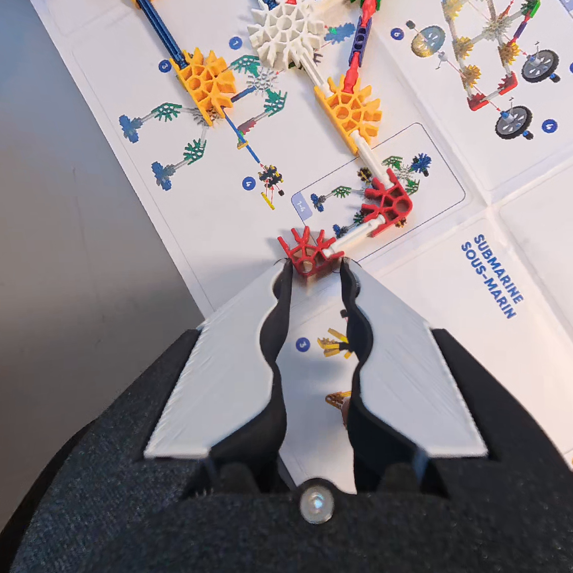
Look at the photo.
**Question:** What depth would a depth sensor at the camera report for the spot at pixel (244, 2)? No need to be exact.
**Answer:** Roughly 17 centimetres from the viewpoint.

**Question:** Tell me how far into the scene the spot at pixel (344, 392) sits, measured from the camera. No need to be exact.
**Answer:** That's 15 centimetres.

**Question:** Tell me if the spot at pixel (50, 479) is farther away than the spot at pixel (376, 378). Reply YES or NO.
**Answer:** YES.

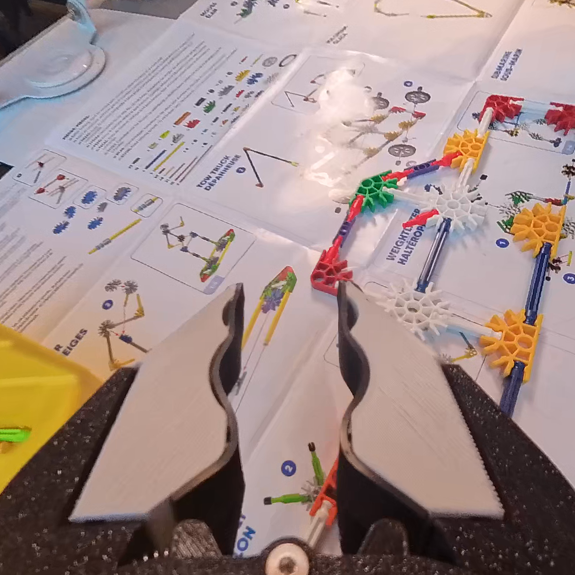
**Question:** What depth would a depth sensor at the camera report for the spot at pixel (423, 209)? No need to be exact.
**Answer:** Roughly 24 centimetres from the viewpoint.

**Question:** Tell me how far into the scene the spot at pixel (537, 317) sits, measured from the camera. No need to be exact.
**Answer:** That's 18 centimetres.

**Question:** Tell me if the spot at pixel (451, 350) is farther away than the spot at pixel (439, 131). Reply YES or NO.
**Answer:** NO.

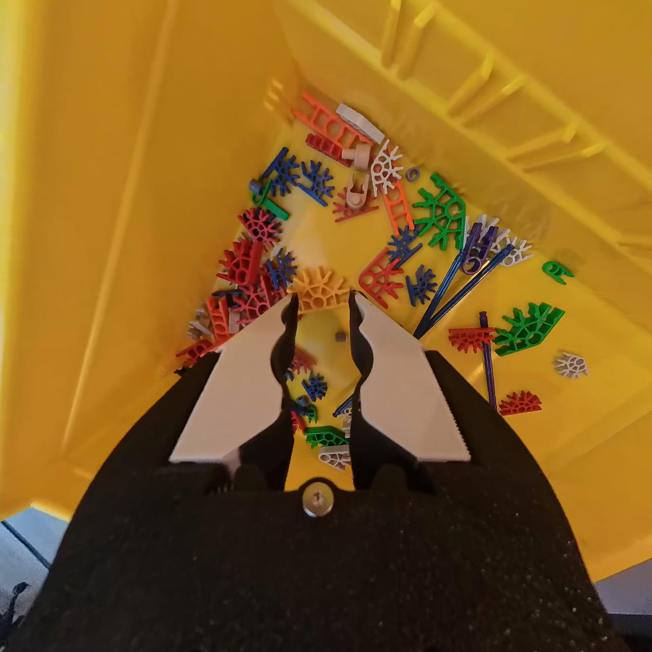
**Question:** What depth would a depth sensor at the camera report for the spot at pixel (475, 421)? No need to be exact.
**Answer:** Roughly 7 centimetres from the viewpoint.

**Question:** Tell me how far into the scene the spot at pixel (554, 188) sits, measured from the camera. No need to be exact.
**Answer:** That's 8 centimetres.

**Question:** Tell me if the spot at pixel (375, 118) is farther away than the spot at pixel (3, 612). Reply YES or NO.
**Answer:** NO.

